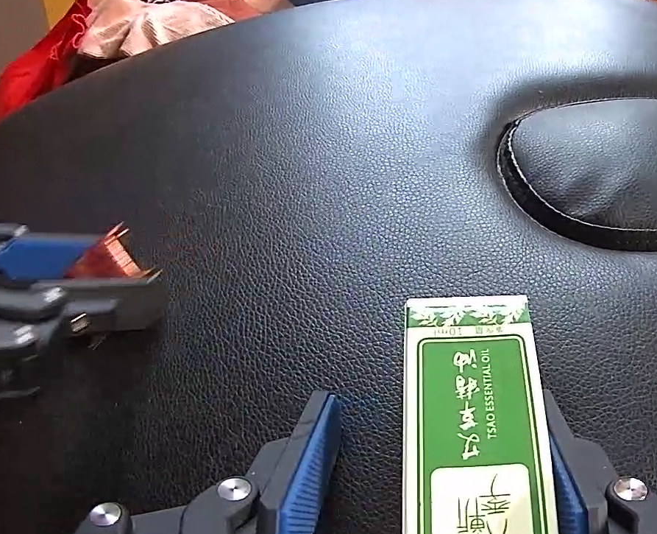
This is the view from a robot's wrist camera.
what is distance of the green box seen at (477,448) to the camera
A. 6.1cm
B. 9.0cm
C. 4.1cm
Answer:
B. 9.0cm
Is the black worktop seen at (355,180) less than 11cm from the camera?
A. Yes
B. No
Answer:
B. No
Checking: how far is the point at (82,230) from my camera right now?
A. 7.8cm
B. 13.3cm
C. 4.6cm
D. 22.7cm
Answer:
D. 22.7cm
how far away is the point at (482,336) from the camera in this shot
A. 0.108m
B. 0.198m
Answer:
A. 0.108m
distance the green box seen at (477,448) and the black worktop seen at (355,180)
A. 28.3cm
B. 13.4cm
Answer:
B. 13.4cm
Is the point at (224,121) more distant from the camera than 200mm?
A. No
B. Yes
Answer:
B. Yes
